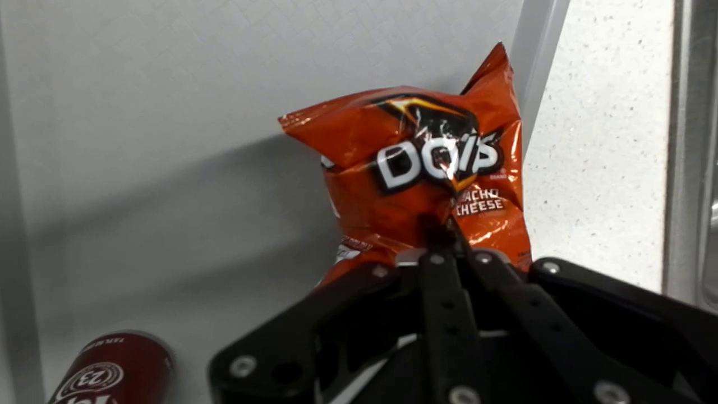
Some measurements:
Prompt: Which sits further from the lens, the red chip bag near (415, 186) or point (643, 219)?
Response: Point (643, 219)

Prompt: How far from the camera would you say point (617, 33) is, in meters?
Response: 0.26 m

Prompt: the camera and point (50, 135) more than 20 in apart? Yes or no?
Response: No

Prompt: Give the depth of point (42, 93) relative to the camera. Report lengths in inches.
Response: 8 in

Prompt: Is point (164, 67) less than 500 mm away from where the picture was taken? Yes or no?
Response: Yes

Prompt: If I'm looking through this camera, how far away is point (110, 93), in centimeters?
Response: 21 cm

